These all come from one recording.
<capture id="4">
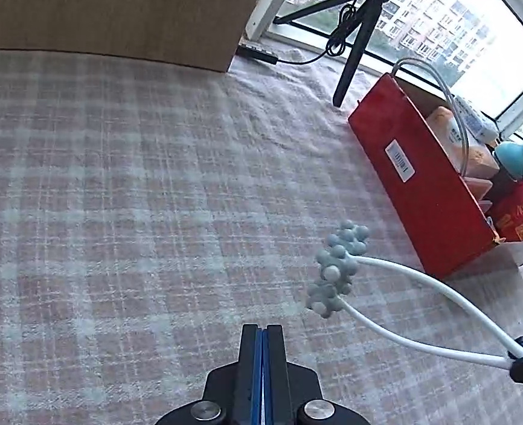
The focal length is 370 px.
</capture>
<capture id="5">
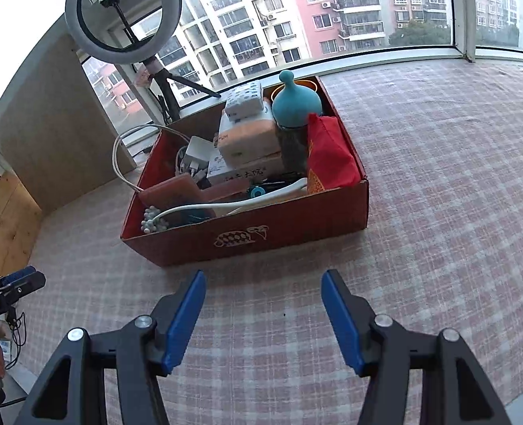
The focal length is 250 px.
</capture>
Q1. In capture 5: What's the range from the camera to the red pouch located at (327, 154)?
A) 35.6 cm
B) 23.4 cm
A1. B) 23.4 cm

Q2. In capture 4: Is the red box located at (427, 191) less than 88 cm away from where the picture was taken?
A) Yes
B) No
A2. A) Yes

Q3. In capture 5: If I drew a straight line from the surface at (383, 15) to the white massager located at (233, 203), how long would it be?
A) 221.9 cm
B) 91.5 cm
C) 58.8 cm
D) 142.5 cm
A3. C) 58.8 cm

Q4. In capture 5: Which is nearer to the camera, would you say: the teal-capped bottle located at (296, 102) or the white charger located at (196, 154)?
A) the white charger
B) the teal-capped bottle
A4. B) the teal-capped bottle

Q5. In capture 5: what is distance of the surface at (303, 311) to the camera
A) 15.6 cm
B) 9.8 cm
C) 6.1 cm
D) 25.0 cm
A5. D) 25.0 cm

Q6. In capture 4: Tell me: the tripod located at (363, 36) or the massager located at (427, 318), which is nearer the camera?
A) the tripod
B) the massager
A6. B) the massager

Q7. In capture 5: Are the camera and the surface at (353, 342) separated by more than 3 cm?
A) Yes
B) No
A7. A) Yes

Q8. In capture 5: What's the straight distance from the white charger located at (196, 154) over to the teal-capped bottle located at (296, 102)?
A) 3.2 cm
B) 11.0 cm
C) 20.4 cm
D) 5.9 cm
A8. C) 20.4 cm

